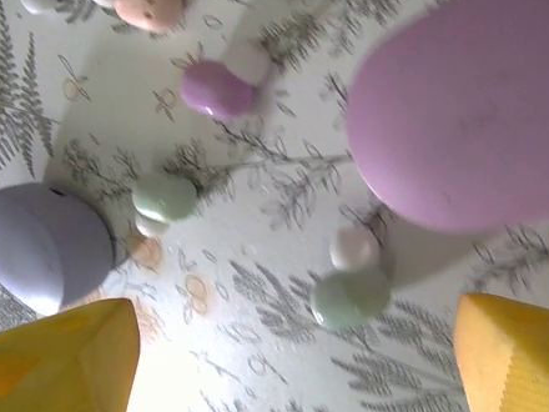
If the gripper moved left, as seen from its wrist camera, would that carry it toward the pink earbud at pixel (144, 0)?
yes
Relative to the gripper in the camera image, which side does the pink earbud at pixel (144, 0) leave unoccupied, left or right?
right
